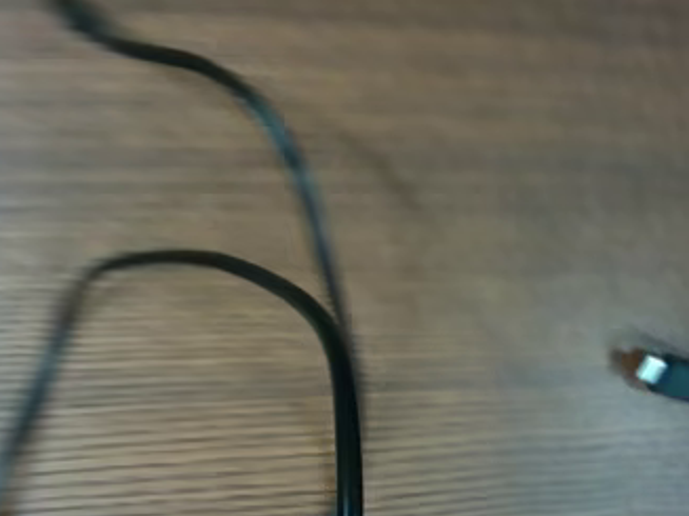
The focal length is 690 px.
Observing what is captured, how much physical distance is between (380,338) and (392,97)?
6.6cm

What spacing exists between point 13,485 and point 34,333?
3.8 centimetres

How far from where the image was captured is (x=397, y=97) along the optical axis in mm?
192

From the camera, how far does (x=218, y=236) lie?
18.0cm

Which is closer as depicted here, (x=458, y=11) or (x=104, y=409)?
(x=104, y=409)

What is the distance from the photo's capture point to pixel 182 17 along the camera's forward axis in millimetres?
183

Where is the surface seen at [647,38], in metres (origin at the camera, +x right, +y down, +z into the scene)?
(0.090, -0.065, 0.207)

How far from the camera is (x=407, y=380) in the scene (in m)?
0.187

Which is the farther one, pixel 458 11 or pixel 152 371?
pixel 458 11

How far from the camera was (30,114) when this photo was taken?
6.87 inches

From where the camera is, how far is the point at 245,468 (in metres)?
0.177

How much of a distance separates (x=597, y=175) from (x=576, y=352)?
0.171 ft

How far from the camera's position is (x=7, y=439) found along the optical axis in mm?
168

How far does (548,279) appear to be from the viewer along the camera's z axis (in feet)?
0.643

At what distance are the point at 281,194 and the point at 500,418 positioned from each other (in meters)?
0.087

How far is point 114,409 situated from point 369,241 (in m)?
0.080

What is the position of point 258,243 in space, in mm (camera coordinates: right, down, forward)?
(-23, -4, 182)

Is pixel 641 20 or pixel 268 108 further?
pixel 641 20

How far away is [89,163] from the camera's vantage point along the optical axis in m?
0.176

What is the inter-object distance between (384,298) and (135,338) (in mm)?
66

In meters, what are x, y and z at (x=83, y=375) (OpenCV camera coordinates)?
(-0.066, 0.030, 0.172)
